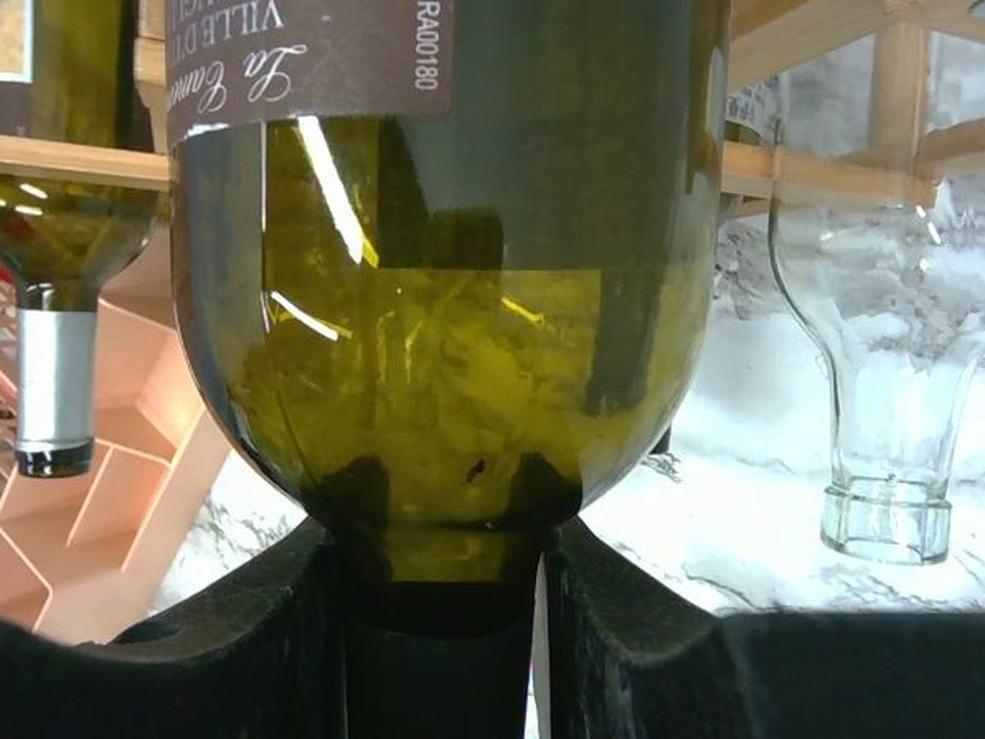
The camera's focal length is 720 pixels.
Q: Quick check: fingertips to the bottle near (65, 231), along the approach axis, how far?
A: Around 0.143 metres.
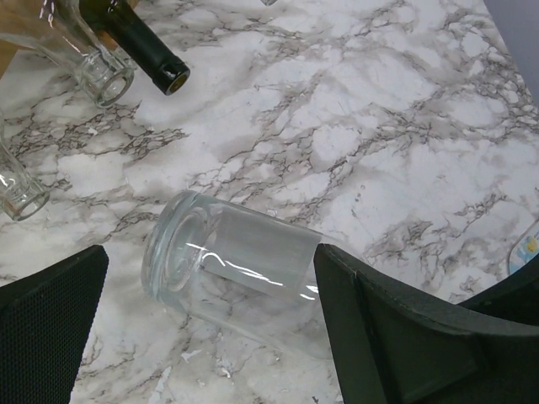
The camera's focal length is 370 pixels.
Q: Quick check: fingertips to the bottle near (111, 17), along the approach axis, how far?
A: Around 0.218 metres.
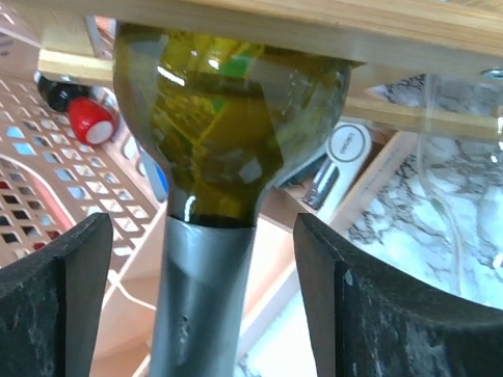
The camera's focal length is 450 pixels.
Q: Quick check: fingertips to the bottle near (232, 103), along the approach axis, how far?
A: Around 0.007 metres.
